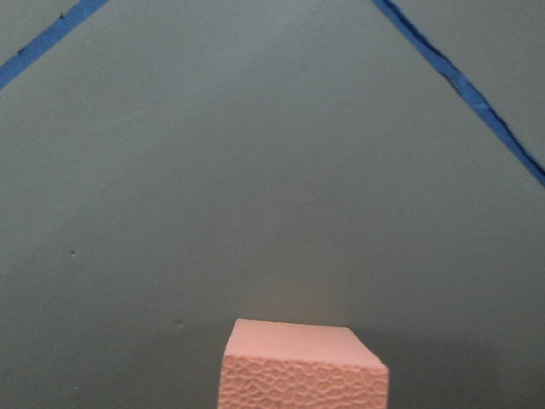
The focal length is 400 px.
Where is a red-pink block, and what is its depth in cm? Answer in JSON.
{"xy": [281, 365], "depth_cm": 13.9}
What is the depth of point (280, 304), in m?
0.199
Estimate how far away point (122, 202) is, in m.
0.201
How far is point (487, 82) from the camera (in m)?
0.210
